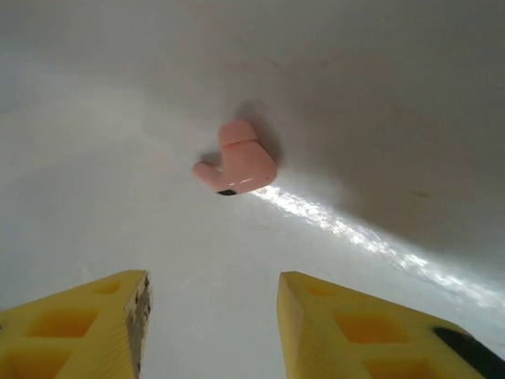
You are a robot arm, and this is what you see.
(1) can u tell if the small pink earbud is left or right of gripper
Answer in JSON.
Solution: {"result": "right"}
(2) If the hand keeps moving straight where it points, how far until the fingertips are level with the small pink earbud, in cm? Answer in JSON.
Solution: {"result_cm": 2.7}
